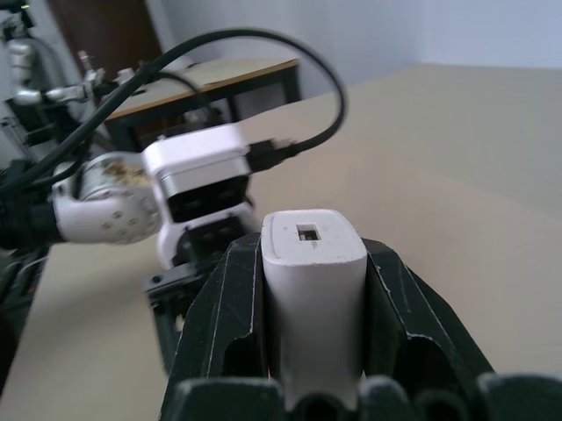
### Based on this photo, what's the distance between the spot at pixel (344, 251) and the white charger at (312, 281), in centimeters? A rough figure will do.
1 cm.

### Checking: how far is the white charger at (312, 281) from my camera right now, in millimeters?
68 mm.

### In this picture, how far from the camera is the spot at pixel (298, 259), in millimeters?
69 mm.

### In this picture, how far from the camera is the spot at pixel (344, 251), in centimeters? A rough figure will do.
7 cm.

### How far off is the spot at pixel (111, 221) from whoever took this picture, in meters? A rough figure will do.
0.24 m.

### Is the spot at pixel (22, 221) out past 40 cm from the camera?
No.

